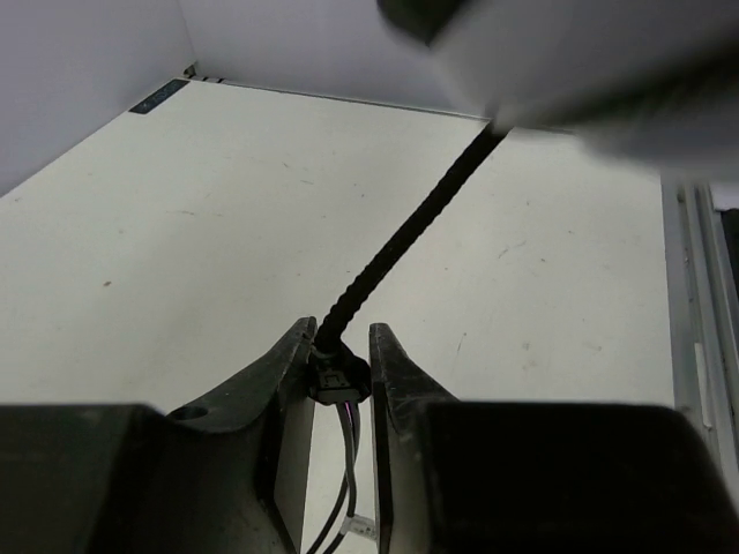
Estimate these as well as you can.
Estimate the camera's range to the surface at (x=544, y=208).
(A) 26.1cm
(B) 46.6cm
B

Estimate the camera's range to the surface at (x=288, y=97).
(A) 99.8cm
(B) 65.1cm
B

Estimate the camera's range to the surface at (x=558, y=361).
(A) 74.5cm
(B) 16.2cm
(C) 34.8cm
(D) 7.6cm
C

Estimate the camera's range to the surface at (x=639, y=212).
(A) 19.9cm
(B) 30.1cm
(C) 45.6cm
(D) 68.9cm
C

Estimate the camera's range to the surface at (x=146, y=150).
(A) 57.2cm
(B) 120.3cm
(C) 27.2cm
A

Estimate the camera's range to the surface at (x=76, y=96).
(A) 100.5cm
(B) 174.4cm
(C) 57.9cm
C

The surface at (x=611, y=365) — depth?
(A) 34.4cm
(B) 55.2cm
A

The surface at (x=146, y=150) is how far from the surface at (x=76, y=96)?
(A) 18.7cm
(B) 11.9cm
B

